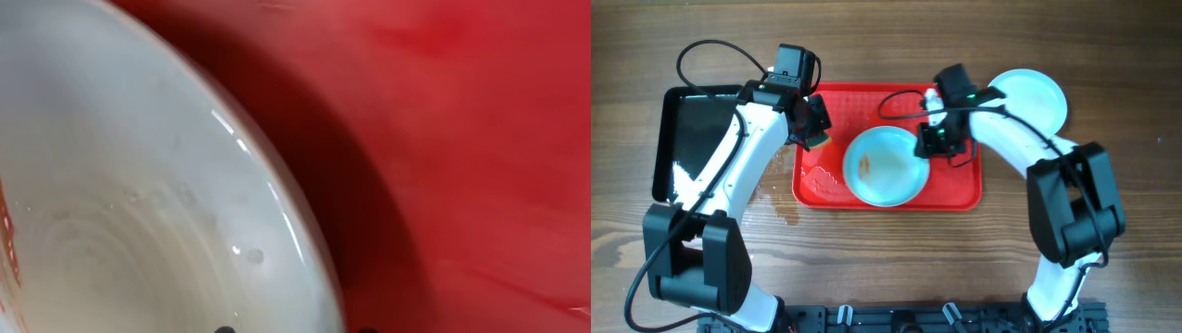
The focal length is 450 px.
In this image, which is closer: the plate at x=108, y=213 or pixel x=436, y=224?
pixel x=436, y=224
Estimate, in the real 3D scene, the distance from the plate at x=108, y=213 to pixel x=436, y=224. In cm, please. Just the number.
8.8
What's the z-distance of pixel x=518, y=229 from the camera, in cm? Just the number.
8.7
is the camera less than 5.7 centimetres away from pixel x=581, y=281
no
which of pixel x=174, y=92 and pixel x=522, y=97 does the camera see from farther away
pixel x=174, y=92
